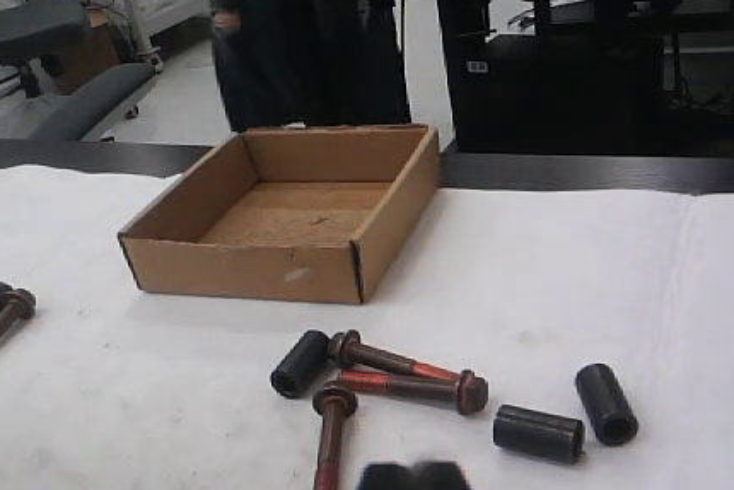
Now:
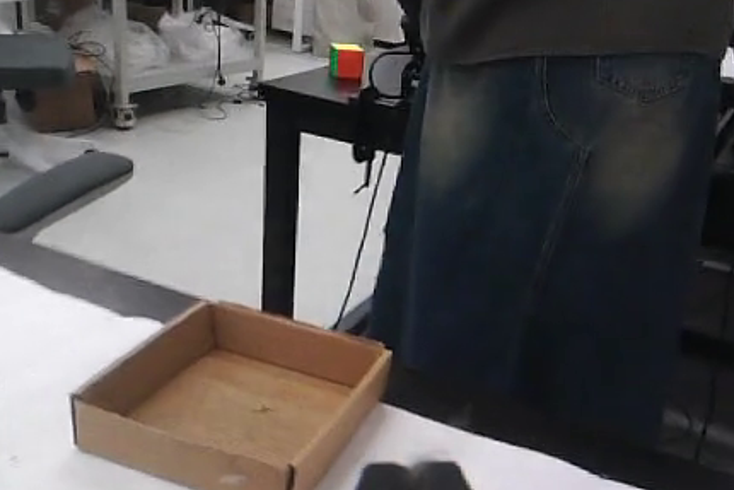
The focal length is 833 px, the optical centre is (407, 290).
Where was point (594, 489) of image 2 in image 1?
[688, 206]
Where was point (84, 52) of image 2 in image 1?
[95, 6]
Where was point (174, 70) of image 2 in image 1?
[186, 2]
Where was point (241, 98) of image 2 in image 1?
hidden
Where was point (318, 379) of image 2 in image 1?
[370, 182]
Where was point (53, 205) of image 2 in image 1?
[87, 125]
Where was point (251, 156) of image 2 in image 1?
hidden
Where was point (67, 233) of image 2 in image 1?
hidden
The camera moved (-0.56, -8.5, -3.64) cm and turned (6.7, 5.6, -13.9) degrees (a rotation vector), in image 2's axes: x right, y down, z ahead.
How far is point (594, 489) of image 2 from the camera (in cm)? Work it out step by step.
Same point in image 1: (688, 206)
Lens distortion: small
With the camera's turn undone = (688, 206) rotated by (-6.7, -5.6, 13.9) degrees = (600, 362)
Disparity in y = 362 - 489 = -127 px
Pixels from centre = 362 - 290 = 72 px
Depth = (focal length × move down - pixels from centre × move ahead) / disparity = (833 × (-8.5) - 72 × (-3.64)) / (-127) = (-7080.5 - (-262.08)) / (-127) = -6818.42 / (-127) = 53.7 cm
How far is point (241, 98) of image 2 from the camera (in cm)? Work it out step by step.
Same point in image 1: hidden, so can't triangulate
Estimated depth ≈ 419.2 cm
